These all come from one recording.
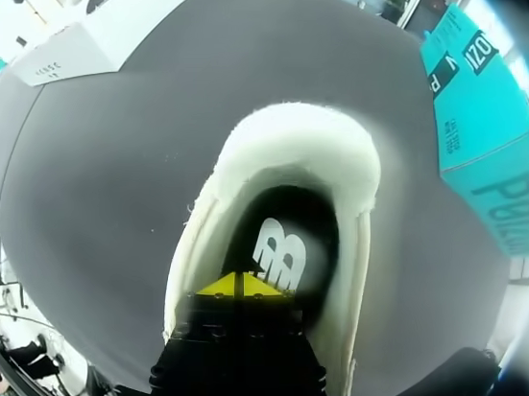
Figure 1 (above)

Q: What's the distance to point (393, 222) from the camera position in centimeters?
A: 16.0 cm
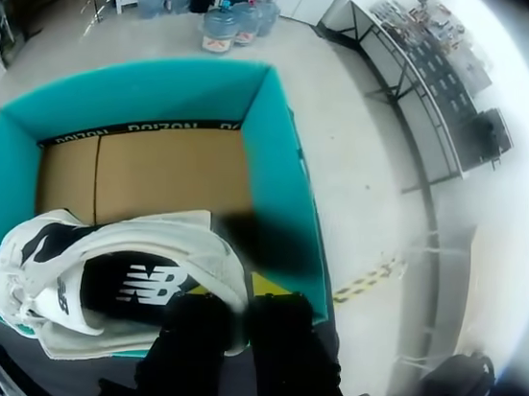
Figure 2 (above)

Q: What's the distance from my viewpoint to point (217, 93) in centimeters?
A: 24.0 cm
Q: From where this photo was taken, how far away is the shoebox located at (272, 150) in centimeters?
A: 23.7 cm
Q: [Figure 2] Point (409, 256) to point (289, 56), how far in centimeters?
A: 229.4 cm
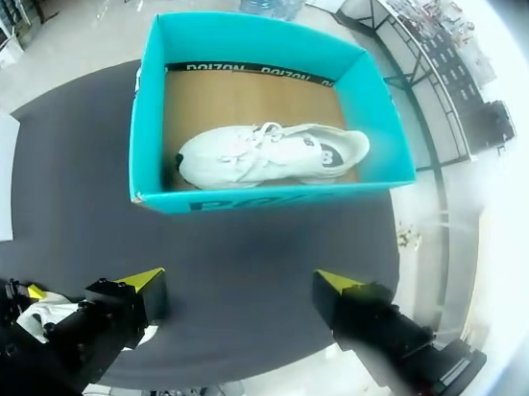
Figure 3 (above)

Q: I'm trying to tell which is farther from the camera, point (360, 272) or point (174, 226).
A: point (360, 272)
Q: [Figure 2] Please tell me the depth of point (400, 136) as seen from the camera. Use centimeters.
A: 196.4 cm
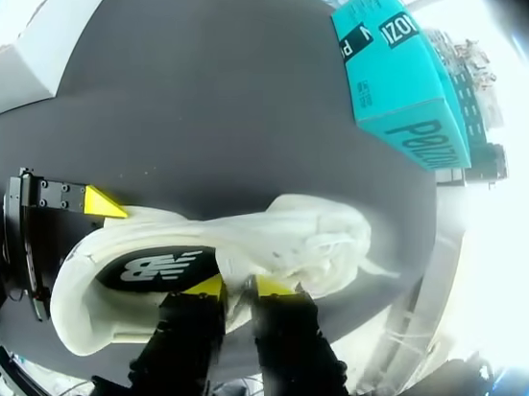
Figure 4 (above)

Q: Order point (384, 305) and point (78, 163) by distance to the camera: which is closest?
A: point (78, 163)
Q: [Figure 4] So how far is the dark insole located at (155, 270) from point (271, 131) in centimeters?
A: 17.5 cm
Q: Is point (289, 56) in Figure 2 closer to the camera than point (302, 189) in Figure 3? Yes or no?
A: no
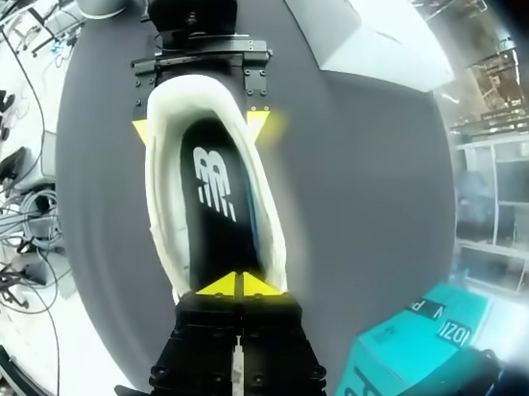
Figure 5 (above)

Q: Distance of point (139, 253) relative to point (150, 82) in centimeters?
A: 17.3 cm
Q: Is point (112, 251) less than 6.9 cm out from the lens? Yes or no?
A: no
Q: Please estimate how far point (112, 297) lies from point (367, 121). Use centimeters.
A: 39.2 cm
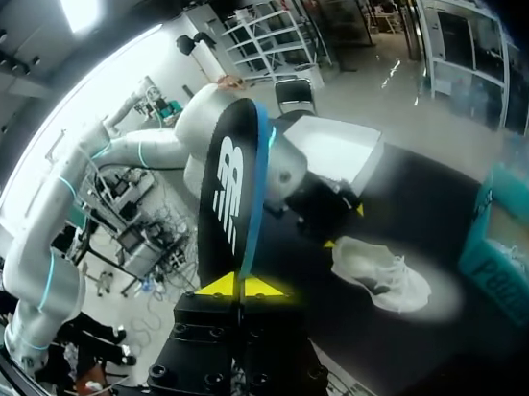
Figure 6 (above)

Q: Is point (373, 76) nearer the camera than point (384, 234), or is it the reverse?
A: point (384, 234)
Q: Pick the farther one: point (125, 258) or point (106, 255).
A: point (106, 255)
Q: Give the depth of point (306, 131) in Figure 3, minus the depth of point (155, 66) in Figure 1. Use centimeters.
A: 11.7 cm
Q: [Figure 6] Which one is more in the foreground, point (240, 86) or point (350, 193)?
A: point (350, 193)
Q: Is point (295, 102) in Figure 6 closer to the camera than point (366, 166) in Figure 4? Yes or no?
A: no
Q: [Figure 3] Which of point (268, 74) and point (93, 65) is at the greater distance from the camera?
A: point (93, 65)
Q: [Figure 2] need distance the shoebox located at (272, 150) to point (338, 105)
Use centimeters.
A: 176.7 cm
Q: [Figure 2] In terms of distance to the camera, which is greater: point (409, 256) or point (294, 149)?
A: point (409, 256)
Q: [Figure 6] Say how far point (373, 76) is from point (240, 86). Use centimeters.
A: 332.0 cm
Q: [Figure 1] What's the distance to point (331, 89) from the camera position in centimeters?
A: 18.0 cm
